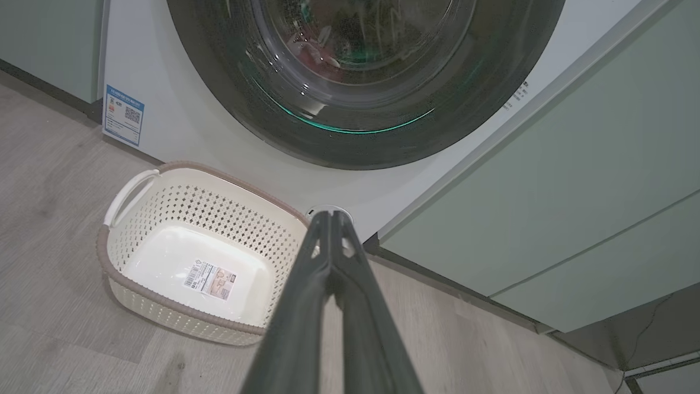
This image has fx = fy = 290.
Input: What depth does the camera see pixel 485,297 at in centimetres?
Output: 95.9cm
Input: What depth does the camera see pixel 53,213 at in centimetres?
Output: 45.1cm
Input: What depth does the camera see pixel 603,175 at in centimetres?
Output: 54.0cm
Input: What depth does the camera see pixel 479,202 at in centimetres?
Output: 60.4cm
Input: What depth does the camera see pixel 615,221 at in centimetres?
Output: 62.9cm
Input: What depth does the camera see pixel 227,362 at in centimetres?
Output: 47.2cm
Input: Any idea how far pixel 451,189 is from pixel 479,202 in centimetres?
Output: 7.2cm
